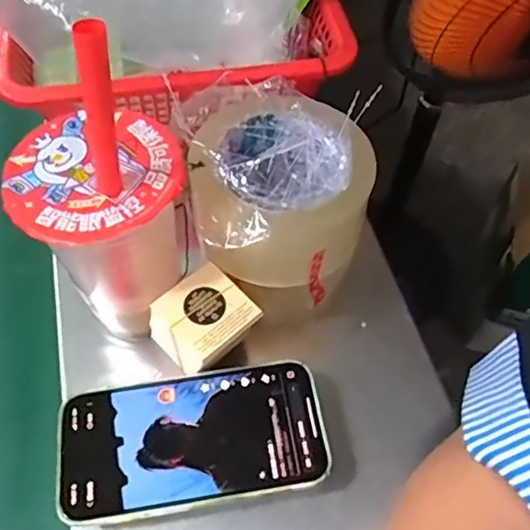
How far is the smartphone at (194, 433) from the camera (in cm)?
32.1
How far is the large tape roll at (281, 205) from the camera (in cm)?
34.1
